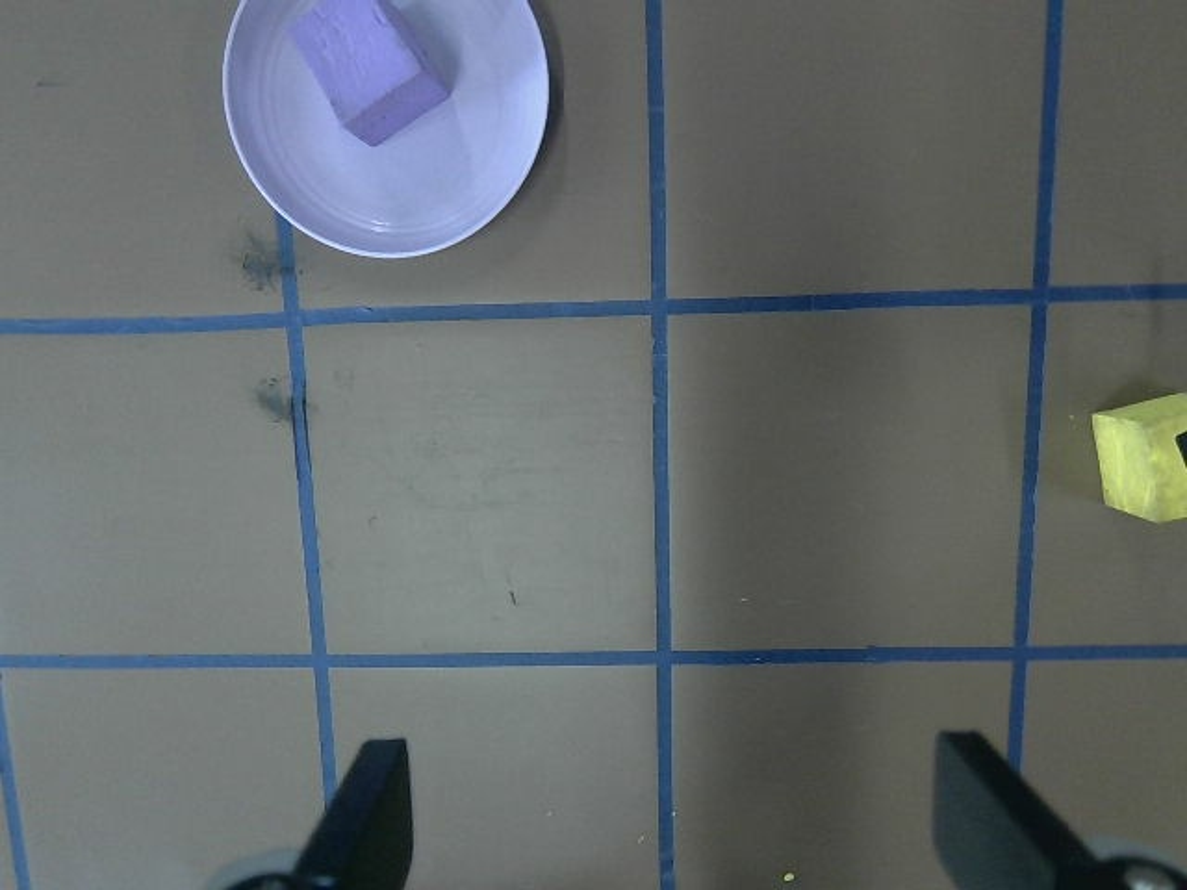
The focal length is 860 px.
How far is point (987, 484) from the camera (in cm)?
56.3
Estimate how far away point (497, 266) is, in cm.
55.6
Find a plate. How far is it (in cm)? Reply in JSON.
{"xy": [418, 193], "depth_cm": 54.6}
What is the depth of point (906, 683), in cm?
58.6
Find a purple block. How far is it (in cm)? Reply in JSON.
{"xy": [360, 50], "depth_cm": 47.6}
